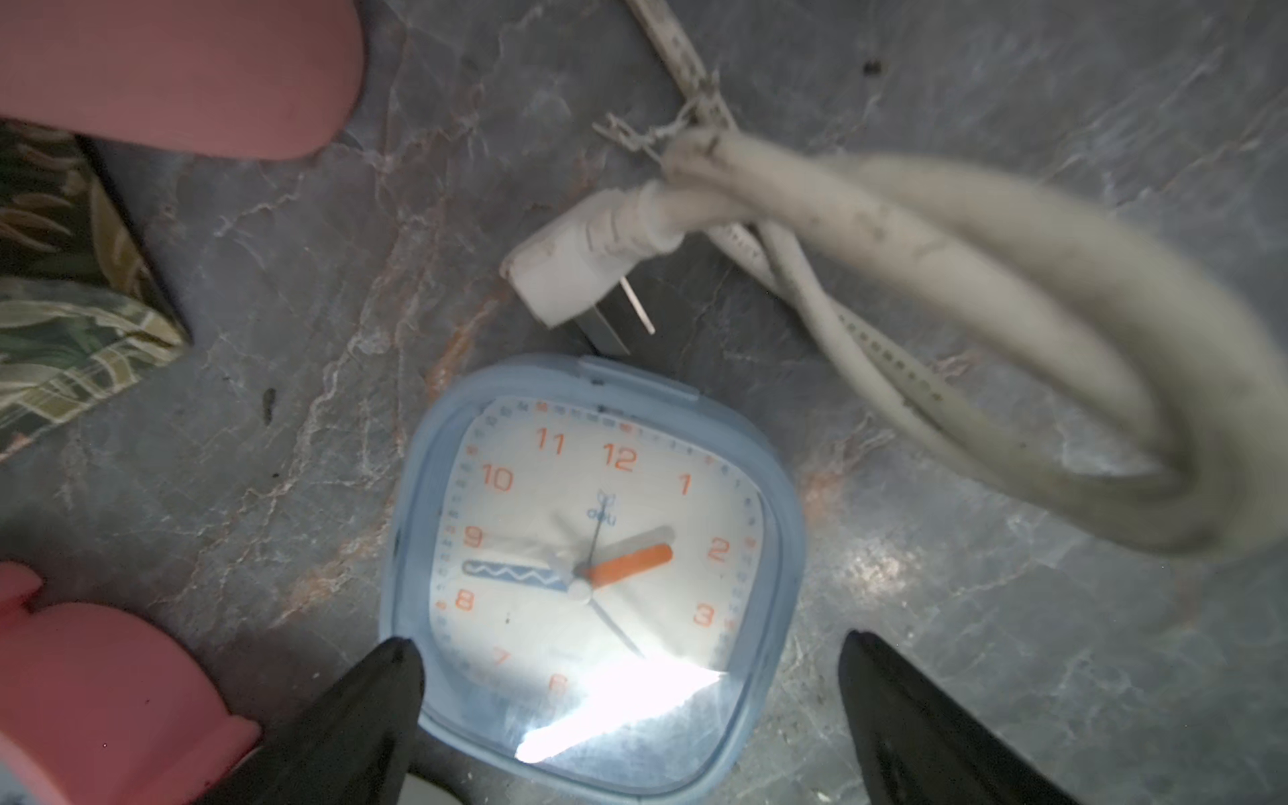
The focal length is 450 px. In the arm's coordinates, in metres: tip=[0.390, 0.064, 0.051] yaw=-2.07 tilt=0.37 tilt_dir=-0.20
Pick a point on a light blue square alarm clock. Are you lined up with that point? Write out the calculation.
Light blue square alarm clock: pixel (597, 557)
Going straight down, the gripper lands at: (639, 625)
Offset right in the picture ≈ -0.010 m
Offset up in the picture ≈ 0.015 m
Picture right, in the arm's axes = (cos(yaw), sin(yaw)) = (cos(-2.07), sin(-2.07)) = (-0.479, -0.878)
Picture up, in the arm's axes = (-sin(yaw), cos(yaw)) = (0.878, -0.479)
Move = offset right · picture right + offset up · picture up = -0.010 · (-0.479, -0.878) + 0.015 · (0.878, -0.479) = (0.018, 0.002) m
New position = tip + move = (0.390, 0.064) + (0.018, 0.002) = (0.408, 0.066) m
Length of the move = √(0.018² + 0.002²) = 0.018 m
Lined up (within 0.02 m)? 0.018 < 0.02, so yes
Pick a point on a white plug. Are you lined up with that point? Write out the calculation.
White plug: pixel (565, 266)
Going straight down, the gripper lands at: (639, 625)
Offset right in the picture ≈ -0.014 m
Offset up in the picture ≈ 0.076 m
Picture right, in the arm's axes = (cos(yaw), sin(yaw)) = (cos(-2.07), sin(-2.07)) = (-0.479, -0.878)
Picture up, in the arm's axes = (-sin(yaw), cos(yaw)) = (0.878, -0.479)
Move = offset right · picture right + offset up · picture up = -0.014 · (-0.479, -0.878) + 0.076 · (0.878, -0.479) = (0.073, -0.024) m
New position = tip + move = (0.390, 0.064) + (0.073, -0.024) = (0.463, 0.040) m
Length of the move = √(0.073² + (-0.024)²) = 0.077 m
Lined up (within 0.02 m)? 0.077 ≥ 0.02, so no
